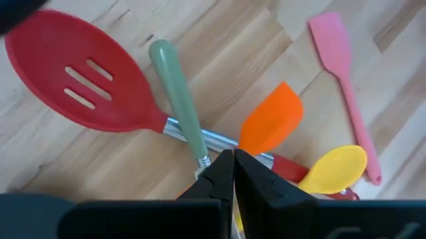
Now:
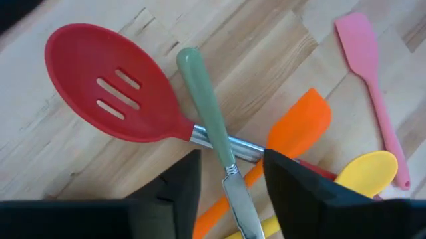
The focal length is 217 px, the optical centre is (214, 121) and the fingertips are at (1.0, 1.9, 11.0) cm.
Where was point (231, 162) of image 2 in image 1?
[204, 154]
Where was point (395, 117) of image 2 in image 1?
[366, 113]
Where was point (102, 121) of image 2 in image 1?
[70, 110]
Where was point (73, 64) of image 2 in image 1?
[39, 51]
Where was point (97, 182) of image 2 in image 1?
[67, 175]
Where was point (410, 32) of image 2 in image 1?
[381, 32]
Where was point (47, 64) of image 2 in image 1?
[9, 48]
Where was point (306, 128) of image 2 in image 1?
[278, 121]
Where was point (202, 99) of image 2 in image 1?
[174, 92]
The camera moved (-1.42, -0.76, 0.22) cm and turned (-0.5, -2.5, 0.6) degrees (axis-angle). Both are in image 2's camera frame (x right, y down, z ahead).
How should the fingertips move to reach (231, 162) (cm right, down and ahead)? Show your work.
In image 1: (204, 154)
Lens distortion: small
Corrected for the turn = (204, 154) rotated by (0.5, 2.5, -0.6) degrees = (214, 152)
Shift in x = 214 − 231 = -17 px
Pixels from centre = 214 − 214 = 0 px
Depth = (focal length × move right − pixels from centre × move ahead) ÷ shift = (217 × (-1.42) − 0 × 0.22) ÷ (-17) = (-308.14 − 0) ÷ (-17) = -308.14 ÷ (-17) = 18.1 cm
Right of the camera = (x − centre x) × depth ÷ focal length = (231 − 214) × 18.1 ÷ 217 = 1.4 cm
Down from the camera = (y − centre y) × depth ÷ focal length = (162 − 121) × 18.1 ÷ 217 = 3.4 cm
From the fingertips = (right, down, depth) − fingertips = (1.4, 3.4, 18.1) − (1.0, 1.9, 11.0) = (0.4, 1.5, 7.1) cm
Between the fingers? no
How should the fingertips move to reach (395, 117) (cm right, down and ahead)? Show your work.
In image 1: (366, 113)
Lens distortion: small
Corrected for the turn = (366, 113) rotated by (0.5, 2.5, -0.6) degrees = (381, 109)
Shift in x = 381 − 395 = -14 px
Pixels from centre = 381 − 214 = 167 px
Depth = (focal length × move right − pixels from centre × move ahead) ÷ shift = (217 × (-1.42) − 167 × 0.22) ÷ (-14) = (-308.14 − 36.74) ÷ (-14) = -344.88 ÷ (-14) = 24.6 cm
Right of the camera ≈ 20.8 cm
Down from the camera ≈ -0.5 cm
From the fingertips = (right, down, depth) − fingertips = (20.8, -0.5, 24.6) − (1.0, 1.9, 11.0) = (19.8, -2.4, 13.6) cm
Between the fingers? no
